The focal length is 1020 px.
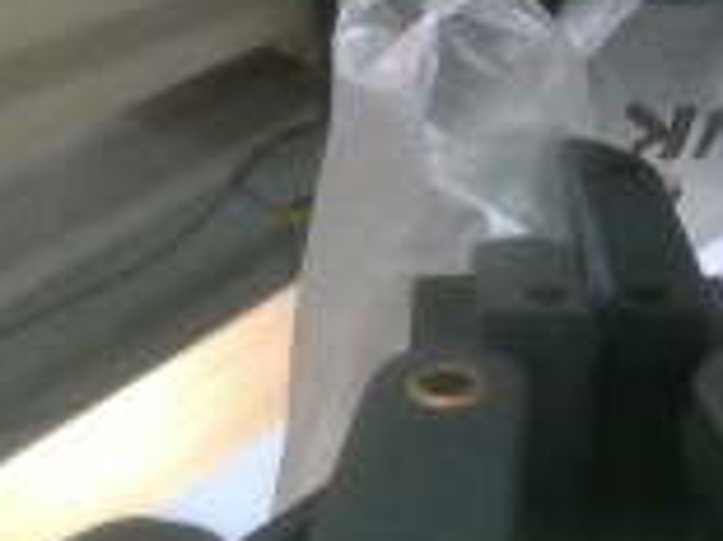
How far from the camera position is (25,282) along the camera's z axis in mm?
1791

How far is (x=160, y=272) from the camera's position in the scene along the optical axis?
179.9cm

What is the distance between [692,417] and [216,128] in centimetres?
213.4

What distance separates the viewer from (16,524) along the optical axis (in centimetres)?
50.9

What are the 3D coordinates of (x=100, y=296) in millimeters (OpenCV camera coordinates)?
(-431, 38, 1754)

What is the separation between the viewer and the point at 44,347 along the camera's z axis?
1.658m

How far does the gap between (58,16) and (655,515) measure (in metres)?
1.654

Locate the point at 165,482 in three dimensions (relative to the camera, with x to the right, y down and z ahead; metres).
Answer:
(-0.094, 0.102, 0.521)

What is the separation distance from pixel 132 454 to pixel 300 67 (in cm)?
189.8

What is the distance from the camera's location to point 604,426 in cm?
8.2

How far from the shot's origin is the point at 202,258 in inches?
71.84

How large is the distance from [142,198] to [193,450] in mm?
1495

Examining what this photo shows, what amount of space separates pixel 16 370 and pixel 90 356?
0.109 meters

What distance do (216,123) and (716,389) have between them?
2.158 metres

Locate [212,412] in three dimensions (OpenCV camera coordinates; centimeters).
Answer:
(-7.7, 7.4, 55.8)

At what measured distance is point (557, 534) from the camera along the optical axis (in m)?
0.081

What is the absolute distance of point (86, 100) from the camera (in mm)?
1703

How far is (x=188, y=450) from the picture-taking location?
1.759 feet
